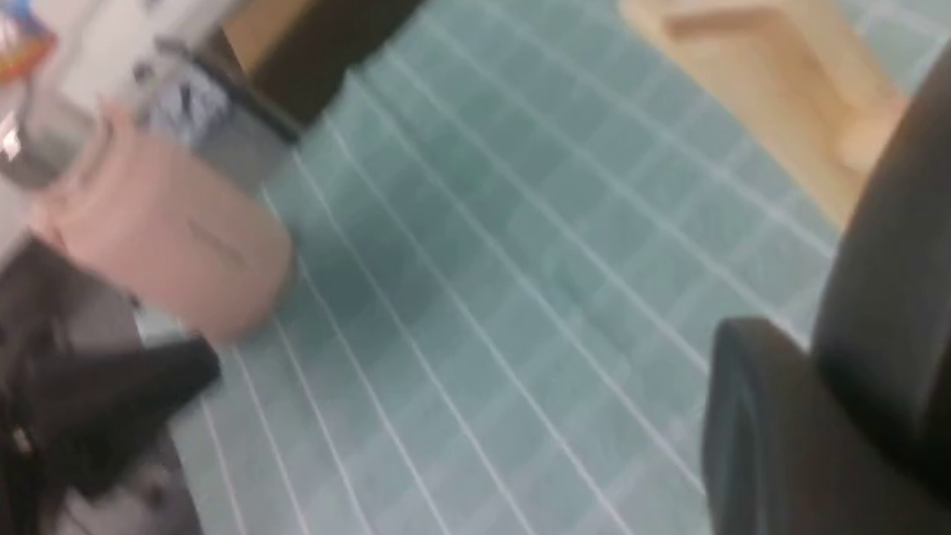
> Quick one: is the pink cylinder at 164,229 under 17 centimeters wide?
Yes.
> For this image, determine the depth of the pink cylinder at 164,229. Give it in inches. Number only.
29.6
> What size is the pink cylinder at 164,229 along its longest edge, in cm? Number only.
18.2
